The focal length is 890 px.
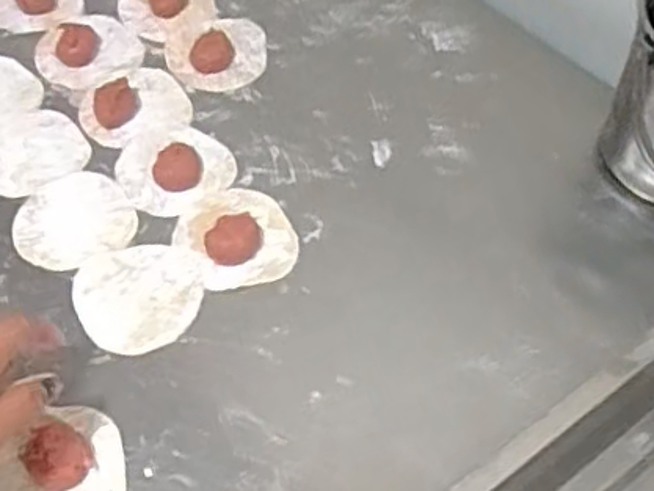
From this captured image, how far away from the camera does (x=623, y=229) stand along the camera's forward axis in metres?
0.638

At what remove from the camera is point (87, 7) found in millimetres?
736

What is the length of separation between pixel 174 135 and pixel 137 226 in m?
0.088

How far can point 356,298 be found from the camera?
0.597 m

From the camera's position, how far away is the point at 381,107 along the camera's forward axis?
27.14 inches

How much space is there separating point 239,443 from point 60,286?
0.536 feet

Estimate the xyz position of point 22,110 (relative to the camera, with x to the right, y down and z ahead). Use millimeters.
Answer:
(-234, -104, 675)

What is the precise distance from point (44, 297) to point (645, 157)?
42.2 centimetres

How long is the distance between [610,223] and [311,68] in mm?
262

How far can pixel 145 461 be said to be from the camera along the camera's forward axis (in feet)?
1.719

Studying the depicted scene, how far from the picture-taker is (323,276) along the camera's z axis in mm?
604

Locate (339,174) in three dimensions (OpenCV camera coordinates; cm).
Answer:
(0.9, -5.2, 65.3)

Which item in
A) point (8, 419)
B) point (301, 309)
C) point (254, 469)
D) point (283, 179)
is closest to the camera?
point (8, 419)

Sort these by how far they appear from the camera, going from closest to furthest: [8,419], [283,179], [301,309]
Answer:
[8,419]
[301,309]
[283,179]

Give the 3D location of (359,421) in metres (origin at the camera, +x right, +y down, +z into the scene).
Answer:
(0.020, 0.107, 0.549)

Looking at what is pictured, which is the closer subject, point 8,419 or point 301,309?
point 8,419

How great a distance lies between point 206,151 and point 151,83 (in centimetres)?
8.4

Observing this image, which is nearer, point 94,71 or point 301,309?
point 301,309

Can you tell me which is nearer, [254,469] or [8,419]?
[8,419]

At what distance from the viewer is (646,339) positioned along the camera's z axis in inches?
20.75

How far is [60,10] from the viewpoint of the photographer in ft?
2.407

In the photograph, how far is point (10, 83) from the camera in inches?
27.23

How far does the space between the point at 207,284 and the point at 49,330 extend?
0.390 ft
